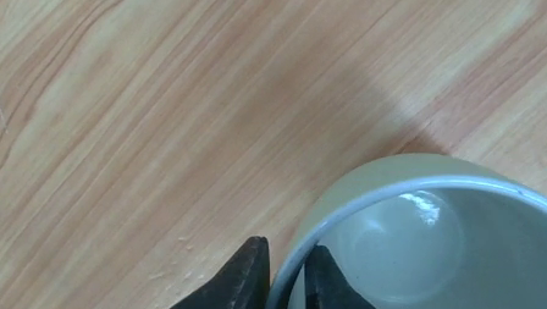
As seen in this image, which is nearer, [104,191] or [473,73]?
[473,73]

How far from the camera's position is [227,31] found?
211 mm

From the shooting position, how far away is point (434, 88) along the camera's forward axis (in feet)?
0.666

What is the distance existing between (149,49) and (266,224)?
0.085 metres

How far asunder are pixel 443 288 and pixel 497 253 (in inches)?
1.17

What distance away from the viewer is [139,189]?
22.1 centimetres

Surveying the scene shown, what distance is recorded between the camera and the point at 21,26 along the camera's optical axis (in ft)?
0.728

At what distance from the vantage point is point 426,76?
203 mm

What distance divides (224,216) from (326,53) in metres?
0.078

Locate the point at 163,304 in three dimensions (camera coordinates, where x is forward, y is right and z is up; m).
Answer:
(0.224, -0.047, -0.064)

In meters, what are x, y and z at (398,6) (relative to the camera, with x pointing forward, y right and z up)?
(0.202, 0.049, 0.057)

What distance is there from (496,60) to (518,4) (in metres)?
0.022

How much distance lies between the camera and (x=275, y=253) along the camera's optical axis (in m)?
0.216

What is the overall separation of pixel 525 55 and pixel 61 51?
7.25 inches

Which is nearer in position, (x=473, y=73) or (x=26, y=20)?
(x=473, y=73)

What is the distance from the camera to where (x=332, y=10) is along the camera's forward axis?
20.6 cm

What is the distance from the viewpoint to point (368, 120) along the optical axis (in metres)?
0.207

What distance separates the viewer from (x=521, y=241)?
0.160m

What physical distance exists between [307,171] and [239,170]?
27 mm

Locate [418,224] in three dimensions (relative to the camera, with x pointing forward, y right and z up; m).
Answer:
(0.201, 0.057, -0.027)
